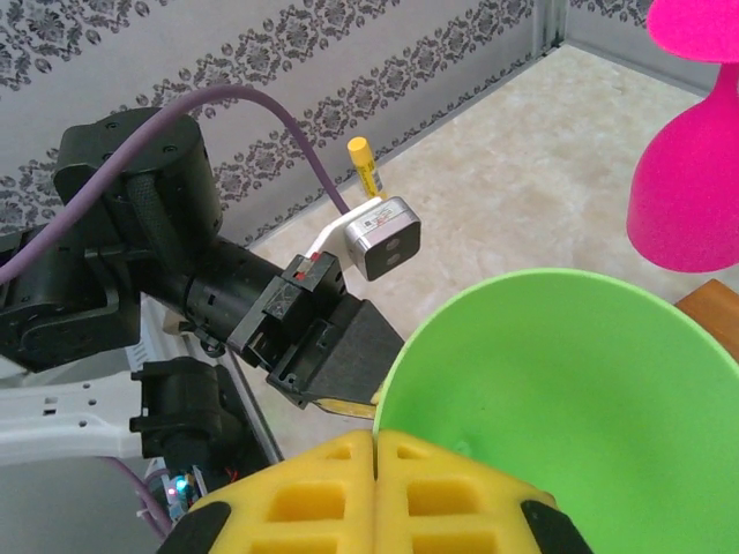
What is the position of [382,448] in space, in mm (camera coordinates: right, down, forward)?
(2, 30, 81)

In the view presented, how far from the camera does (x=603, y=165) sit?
0.587 m

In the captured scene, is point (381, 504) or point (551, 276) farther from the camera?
point (551, 276)

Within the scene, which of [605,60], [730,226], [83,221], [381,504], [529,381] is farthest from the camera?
[605,60]

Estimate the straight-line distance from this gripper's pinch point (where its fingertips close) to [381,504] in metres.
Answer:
0.030

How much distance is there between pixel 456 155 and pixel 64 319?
559mm

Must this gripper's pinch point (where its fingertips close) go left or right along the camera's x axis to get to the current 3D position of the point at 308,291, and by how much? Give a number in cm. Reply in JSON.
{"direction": "left", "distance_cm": 3.1}

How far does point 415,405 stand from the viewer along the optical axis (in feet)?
0.401

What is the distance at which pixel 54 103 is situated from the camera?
496 mm

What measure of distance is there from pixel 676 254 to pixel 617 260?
22.3 cm

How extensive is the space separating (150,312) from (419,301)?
40.0 cm

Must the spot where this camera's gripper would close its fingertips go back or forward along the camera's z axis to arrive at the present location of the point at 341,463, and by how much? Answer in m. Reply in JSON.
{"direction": "back", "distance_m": 0.018}

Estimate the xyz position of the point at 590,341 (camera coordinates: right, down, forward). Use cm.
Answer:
(5.6, 1.5, 11.5)

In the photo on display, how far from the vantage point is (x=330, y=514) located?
7.2 centimetres

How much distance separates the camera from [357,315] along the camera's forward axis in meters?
0.244

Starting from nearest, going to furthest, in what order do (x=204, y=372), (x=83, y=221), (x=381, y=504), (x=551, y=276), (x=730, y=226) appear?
(x=381, y=504) → (x=551, y=276) → (x=83, y=221) → (x=730, y=226) → (x=204, y=372)

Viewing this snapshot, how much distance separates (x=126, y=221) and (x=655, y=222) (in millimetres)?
314

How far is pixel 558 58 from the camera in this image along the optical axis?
28.81 inches

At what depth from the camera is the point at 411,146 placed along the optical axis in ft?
2.541

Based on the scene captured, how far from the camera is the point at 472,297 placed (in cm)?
10.9

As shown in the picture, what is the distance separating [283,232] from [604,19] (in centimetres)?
60.0

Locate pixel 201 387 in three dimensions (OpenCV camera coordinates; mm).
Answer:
(-155, 97, 417)

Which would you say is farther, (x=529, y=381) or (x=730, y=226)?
(x=730, y=226)

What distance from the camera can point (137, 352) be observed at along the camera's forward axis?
0.627 meters

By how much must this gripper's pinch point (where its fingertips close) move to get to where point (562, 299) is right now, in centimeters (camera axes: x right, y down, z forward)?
(4.6, -3.1, 1.6)

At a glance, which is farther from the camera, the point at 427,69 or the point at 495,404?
the point at 427,69

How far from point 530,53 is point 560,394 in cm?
85.2
